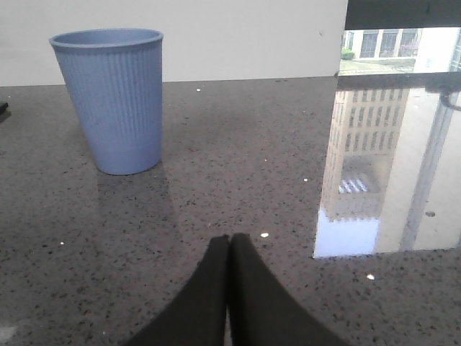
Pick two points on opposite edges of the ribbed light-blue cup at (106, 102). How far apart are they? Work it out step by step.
Physical span ≈ 12.2 cm
Endpoints: (106, 29), (106, 173)
Apparent span = 173 − 29 = 144 px
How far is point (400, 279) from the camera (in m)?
0.197
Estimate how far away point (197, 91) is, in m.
0.510
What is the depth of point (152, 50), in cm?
25.7
